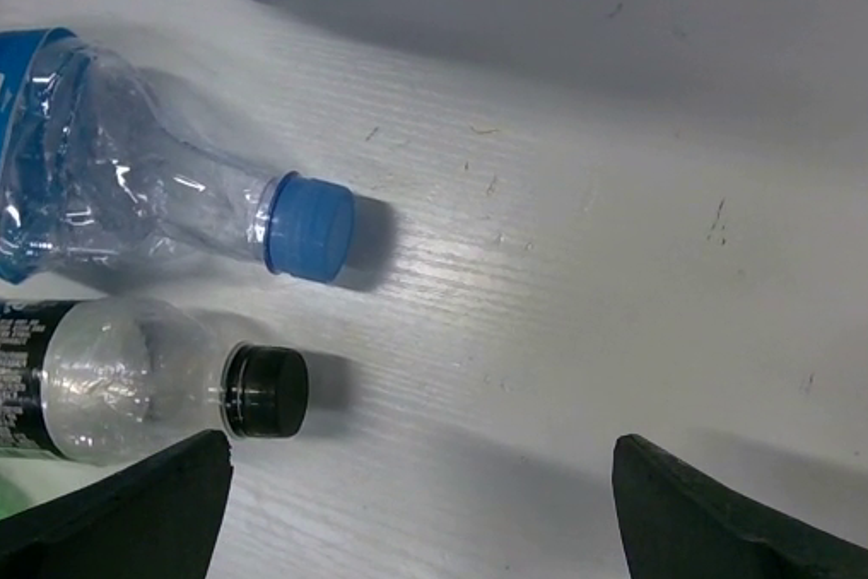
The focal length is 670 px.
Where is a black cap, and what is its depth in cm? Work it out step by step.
Pixel: (263, 376)
Edge pixels: (264, 435), (268, 347)
Size in pixels = sqrt((268 - 264)**2 + (435 - 347)**2) = 88 px
Physical size ~ 2.8 cm
Depth = focal length * physical size / size in pixels = 670 * 2.8 / 88 = 21.3 cm
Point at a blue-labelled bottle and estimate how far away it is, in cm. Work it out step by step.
Pixel: (31, 161)
Edge pixels: (117, 57), (117, 265)
Size in pixels = 265 - 57 = 208 px
Physical size ~ 6.7 cm
Depth = focal length * physical size / size in pixels = 670 * 6.7 / 208 = 21.6 cm
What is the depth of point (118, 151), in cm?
20.7
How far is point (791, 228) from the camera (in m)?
0.196
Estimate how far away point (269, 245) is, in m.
0.208
